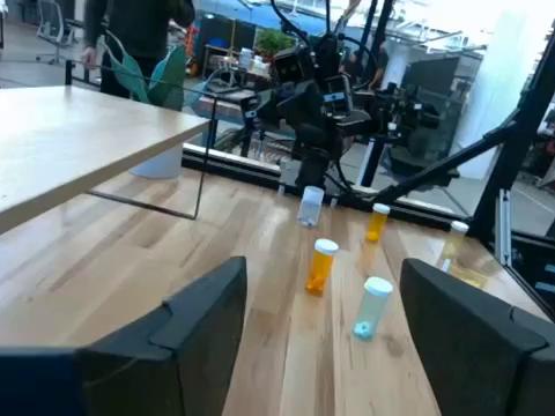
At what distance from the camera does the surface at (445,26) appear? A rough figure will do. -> 3482 mm
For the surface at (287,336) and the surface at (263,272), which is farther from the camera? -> the surface at (263,272)
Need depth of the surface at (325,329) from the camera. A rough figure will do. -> 384 mm
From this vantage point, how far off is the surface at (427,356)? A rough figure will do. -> 87 mm
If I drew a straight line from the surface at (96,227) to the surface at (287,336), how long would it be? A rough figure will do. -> 283 mm
